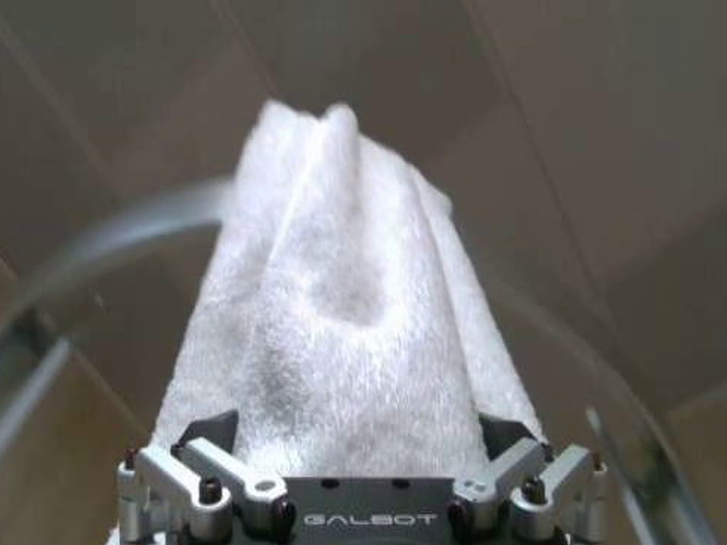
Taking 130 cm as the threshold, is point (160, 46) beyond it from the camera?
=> nope
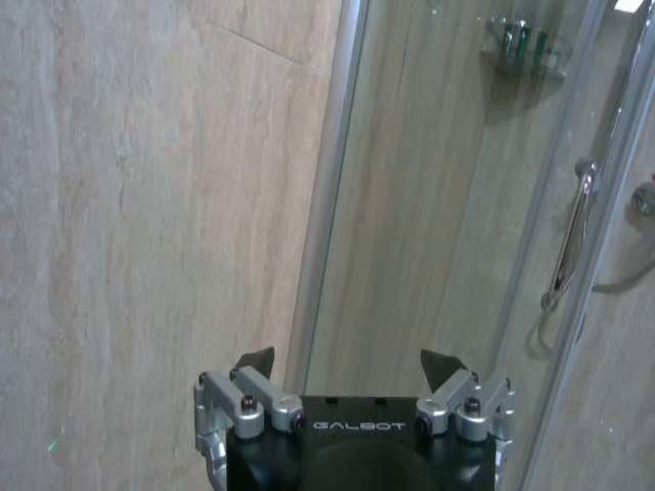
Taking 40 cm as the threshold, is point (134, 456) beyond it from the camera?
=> yep
